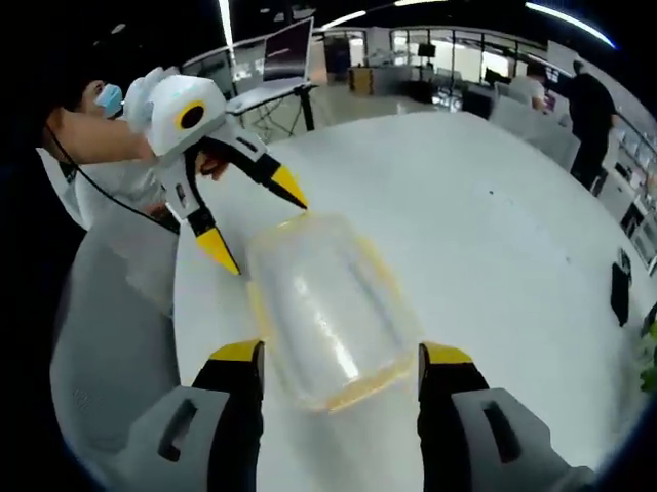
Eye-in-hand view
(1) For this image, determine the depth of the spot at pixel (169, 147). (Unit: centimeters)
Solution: About 12.3 cm
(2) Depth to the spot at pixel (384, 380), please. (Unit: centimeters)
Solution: About 17.7 cm
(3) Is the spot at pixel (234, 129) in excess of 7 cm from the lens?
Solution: Yes
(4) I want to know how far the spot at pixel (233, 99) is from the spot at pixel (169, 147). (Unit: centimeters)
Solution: About 69.6 cm
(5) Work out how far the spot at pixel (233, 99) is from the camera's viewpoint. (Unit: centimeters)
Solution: About 58.5 cm
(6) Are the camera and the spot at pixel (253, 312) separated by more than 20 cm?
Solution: Yes
